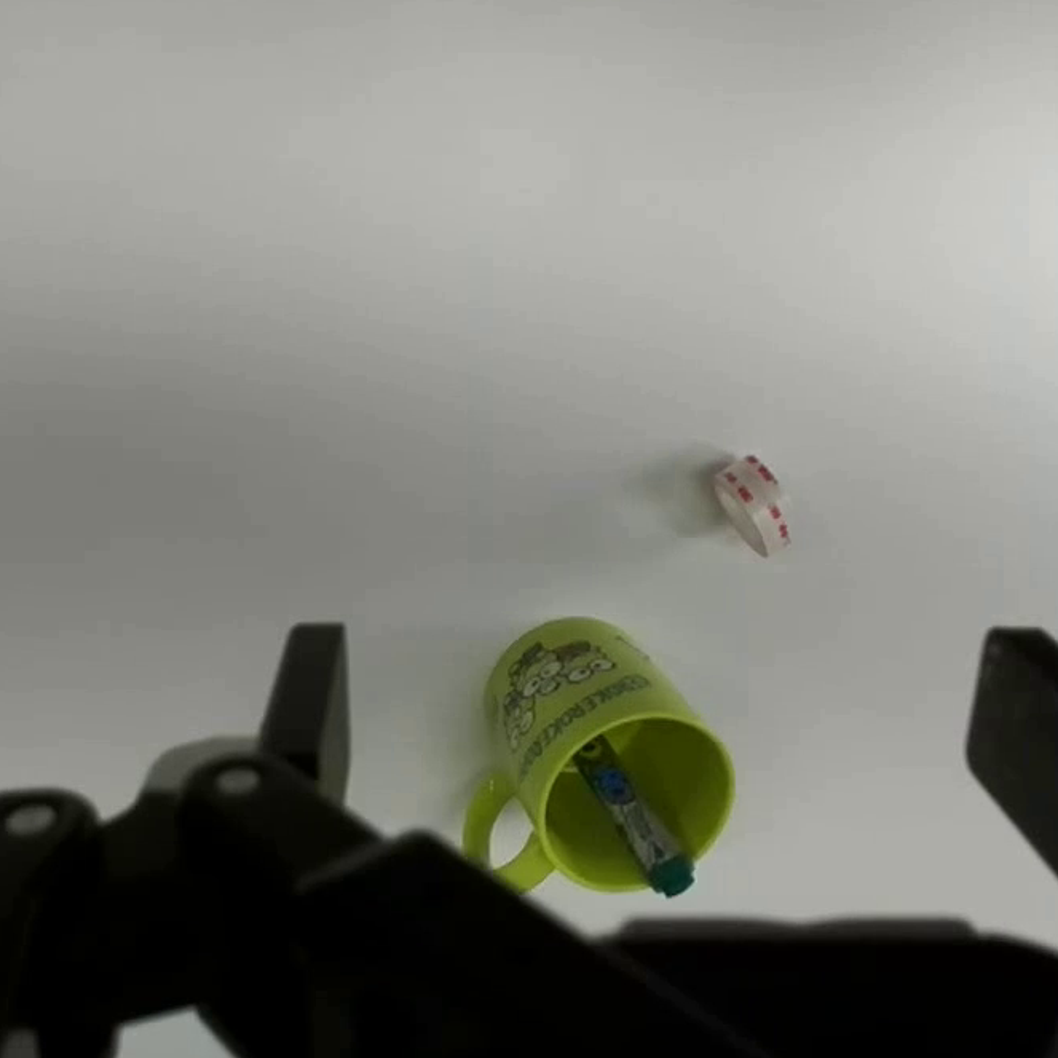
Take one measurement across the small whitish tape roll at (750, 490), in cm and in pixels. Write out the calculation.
Actual span: about 4.3 cm
Edges: (731, 464), (781, 547)
Apparent span = sqrt((781 - 731)^2 + (547 - 464)^2) = 97 px
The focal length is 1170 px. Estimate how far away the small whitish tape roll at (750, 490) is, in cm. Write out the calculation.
Distance from the camera = focal length * actual span / apparent span = 1170 * 4.3 / 97 = 51.9 cm
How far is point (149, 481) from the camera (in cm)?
48.4
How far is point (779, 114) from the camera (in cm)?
48.5
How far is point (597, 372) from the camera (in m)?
0.509
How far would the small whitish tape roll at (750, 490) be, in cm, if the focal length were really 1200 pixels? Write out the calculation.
Distance from the camera = focal length * actual span / apparent span = 1200 * 4.3 / 97 = 53.2 cm
